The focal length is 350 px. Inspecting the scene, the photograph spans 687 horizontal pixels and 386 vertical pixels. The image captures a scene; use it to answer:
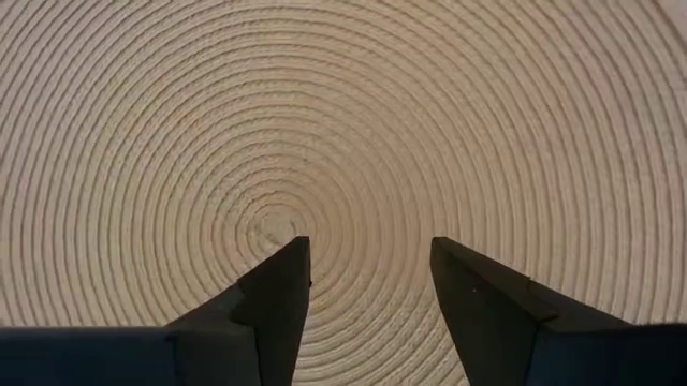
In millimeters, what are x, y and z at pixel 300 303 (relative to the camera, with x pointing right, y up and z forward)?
(-11, -28, 89)

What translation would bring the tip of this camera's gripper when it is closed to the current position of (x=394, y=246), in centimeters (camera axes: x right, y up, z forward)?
(1.2, -0.3, 4.0)

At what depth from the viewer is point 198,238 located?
156mm

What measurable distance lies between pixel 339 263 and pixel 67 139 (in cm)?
14.0

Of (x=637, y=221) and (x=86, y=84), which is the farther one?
(x=86, y=84)

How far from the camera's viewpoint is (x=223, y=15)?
0.514 ft

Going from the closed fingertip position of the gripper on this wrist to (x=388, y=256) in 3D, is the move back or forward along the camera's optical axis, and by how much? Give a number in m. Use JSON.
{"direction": "forward", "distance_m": 0.040}

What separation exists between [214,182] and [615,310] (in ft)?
0.580

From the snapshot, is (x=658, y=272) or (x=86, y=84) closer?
(x=658, y=272)

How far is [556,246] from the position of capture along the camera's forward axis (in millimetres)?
144

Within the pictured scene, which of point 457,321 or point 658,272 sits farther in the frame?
point 658,272

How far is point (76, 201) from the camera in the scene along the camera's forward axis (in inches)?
6.32

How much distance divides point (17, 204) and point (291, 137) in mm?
134

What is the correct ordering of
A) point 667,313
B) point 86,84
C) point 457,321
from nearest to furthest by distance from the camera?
point 457,321, point 667,313, point 86,84

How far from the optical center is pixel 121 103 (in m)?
0.161

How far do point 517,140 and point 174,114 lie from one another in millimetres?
151

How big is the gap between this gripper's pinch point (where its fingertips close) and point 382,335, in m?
0.058

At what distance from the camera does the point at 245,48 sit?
156mm

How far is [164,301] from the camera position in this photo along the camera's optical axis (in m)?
0.157

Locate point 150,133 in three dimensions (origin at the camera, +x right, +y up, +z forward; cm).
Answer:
(-8.6, 2.8, 15.8)

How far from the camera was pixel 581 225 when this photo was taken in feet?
0.471

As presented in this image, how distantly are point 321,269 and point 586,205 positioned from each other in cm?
11.4

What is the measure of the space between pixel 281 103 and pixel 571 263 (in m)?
0.139

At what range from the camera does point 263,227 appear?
15.4 centimetres

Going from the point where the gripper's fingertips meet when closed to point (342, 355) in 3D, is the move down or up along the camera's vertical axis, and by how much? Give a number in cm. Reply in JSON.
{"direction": "down", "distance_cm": 5.1}

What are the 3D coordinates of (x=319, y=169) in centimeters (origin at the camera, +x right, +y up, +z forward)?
(-1.0, 1.1, 15.3)

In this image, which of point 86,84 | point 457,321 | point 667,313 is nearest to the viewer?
point 457,321
